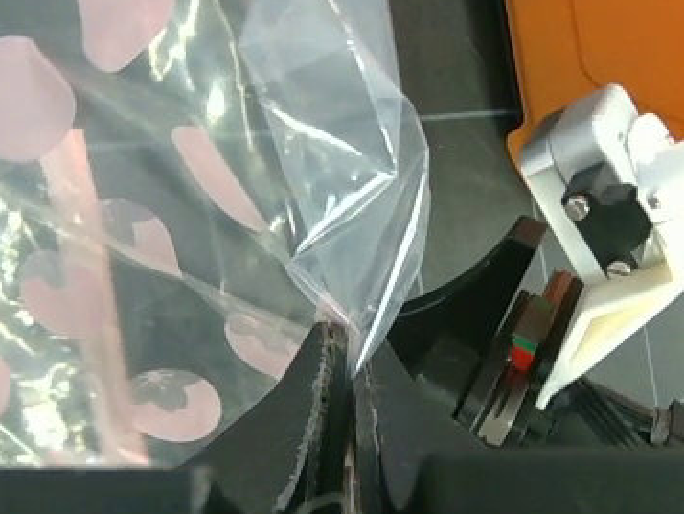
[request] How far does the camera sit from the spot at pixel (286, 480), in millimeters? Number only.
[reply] 78
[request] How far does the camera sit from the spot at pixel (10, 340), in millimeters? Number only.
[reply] 244
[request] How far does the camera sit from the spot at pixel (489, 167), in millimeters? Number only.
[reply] 412
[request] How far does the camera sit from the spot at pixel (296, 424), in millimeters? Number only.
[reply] 97
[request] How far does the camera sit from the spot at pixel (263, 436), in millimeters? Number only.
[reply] 94
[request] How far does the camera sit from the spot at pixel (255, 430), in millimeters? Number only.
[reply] 96
